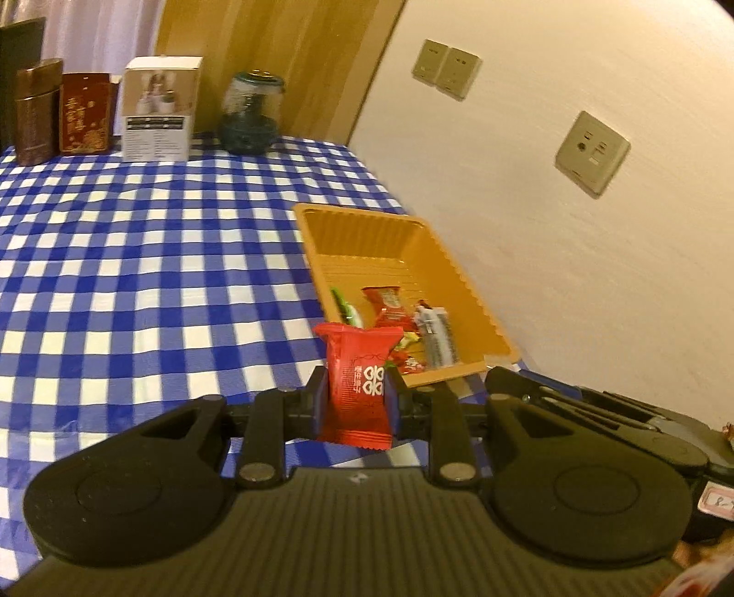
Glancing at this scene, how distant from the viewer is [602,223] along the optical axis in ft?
1.139

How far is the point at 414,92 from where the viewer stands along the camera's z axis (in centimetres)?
62.5

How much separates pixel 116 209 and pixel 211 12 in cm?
43.9

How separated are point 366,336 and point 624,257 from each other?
36.6cm

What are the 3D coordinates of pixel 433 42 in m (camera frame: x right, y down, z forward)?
(0.154, -0.498, 0.545)

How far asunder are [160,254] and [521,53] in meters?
0.607

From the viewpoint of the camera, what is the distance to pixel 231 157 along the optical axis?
616 millimetres

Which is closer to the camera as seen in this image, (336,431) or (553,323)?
(336,431)

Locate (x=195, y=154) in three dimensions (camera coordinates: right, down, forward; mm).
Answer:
(-320, -268, 585)

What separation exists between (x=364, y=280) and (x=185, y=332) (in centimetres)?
25.0

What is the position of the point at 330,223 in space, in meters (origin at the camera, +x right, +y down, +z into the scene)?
(-0.037, -0.091, 0.463)

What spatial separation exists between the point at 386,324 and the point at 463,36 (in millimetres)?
547

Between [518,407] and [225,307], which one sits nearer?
[518,407]

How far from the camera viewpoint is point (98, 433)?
0.213m

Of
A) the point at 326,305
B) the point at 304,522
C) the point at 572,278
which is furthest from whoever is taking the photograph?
the point at 572,278

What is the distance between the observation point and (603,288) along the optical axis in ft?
1.158

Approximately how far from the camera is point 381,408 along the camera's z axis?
0.476 ft

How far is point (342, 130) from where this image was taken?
81.8 centimetres

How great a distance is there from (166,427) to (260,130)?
0.661m

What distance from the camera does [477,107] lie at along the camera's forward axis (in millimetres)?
497

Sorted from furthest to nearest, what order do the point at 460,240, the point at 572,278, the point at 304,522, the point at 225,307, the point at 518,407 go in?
the point at 460,240 → the point at 572,278 → the point at 225,307 → the point at 518,407 → the point at 304,522

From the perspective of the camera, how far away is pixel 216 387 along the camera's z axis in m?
0.292

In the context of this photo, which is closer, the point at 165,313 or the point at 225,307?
the point at 165,313
